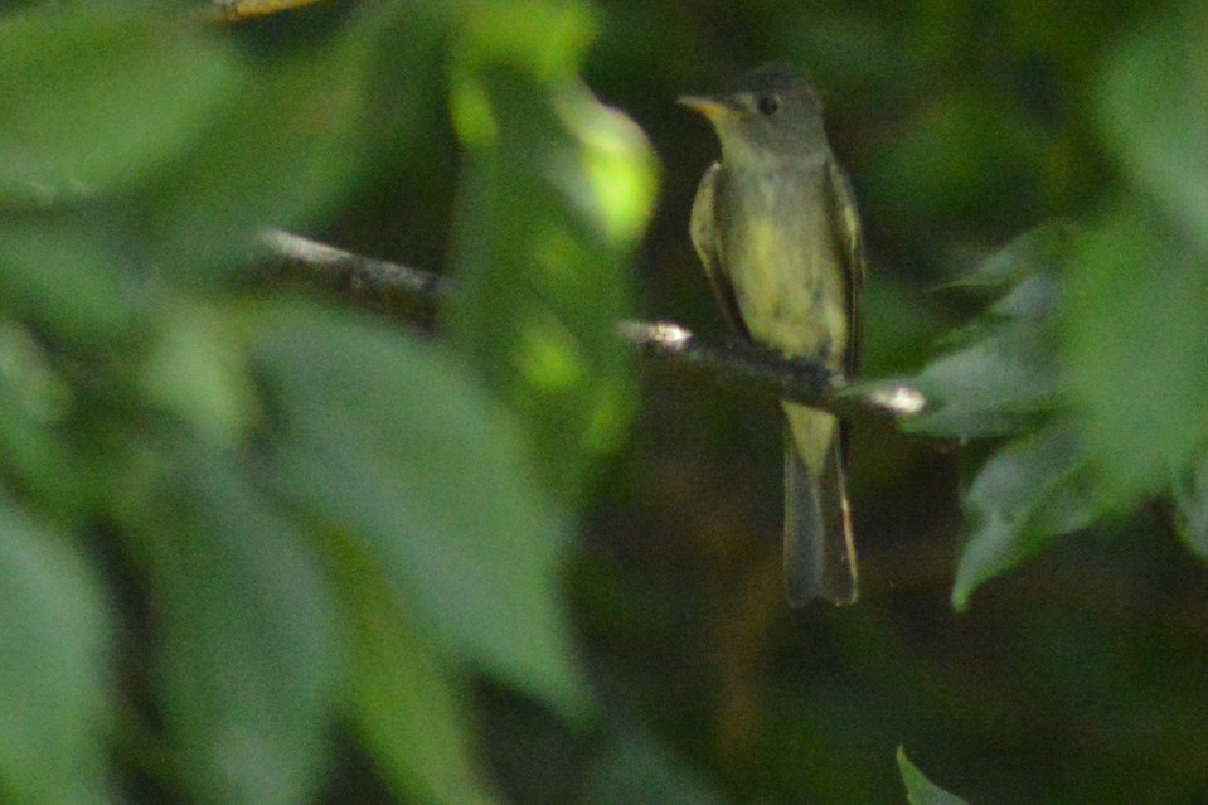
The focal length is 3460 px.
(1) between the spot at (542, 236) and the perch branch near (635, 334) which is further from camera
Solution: perch branch near (635, 334)
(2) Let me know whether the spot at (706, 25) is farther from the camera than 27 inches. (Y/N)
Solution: Y
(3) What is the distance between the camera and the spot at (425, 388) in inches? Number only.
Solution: 20.7
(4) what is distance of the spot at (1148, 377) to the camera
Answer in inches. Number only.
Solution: 20.6
